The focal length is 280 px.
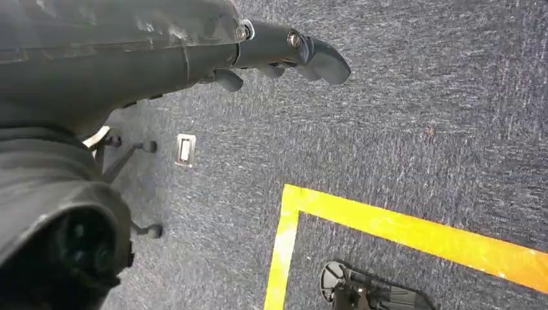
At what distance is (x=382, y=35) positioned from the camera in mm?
495

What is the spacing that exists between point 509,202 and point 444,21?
290 millimetres

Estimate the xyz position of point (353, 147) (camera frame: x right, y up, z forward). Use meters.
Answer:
(0.142, 0.017, 0.522)

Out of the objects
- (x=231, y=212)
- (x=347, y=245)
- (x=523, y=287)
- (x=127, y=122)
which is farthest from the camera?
(x=127, y=122)

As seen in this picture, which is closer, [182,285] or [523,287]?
[523,287]

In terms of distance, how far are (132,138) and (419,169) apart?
1.006 metres

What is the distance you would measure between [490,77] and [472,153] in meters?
0.113

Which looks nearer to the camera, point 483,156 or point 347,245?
point 483,156

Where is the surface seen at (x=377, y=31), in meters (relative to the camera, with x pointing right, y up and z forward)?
(0.180, 0.228, 0.500)

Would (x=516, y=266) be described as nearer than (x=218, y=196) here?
Yes

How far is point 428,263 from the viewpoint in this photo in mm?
435

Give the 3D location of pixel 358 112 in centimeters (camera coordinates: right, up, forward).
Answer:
(14.9, 8.2, 51.9)

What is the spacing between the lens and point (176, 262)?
2.847 ft

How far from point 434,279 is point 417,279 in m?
0.025

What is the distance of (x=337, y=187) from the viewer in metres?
0.541

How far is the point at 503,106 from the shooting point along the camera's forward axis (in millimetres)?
388

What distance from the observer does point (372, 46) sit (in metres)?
0.506

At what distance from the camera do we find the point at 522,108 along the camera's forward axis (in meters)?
0.376

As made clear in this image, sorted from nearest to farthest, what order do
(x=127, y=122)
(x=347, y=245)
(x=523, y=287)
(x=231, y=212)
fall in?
(x=523, y=287)
(x=347, y=245)
(x=231, y=212)
(x=127, y=122)

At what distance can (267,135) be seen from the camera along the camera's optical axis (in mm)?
658

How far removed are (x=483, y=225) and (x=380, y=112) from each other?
0.768 feet

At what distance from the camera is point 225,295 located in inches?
28.71

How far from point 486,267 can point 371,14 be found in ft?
1.490
